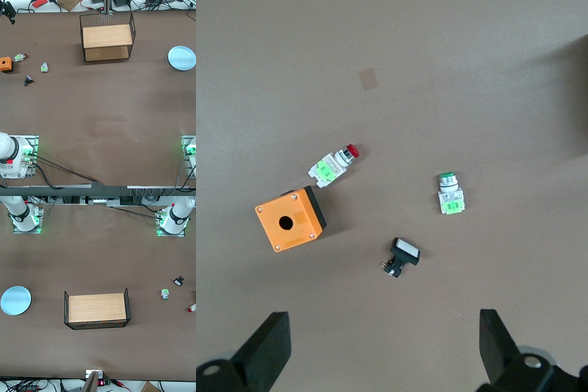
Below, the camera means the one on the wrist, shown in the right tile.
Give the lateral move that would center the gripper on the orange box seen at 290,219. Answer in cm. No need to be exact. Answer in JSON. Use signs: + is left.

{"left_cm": 17}

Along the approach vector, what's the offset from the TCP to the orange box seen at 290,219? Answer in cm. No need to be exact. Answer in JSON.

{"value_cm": 32}

